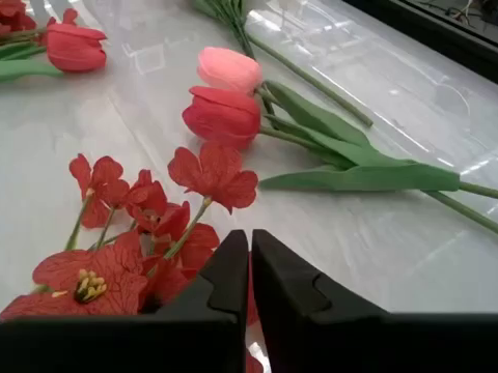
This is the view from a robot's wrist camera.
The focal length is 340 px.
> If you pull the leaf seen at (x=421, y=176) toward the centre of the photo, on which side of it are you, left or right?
left
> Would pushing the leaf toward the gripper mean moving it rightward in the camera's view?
no
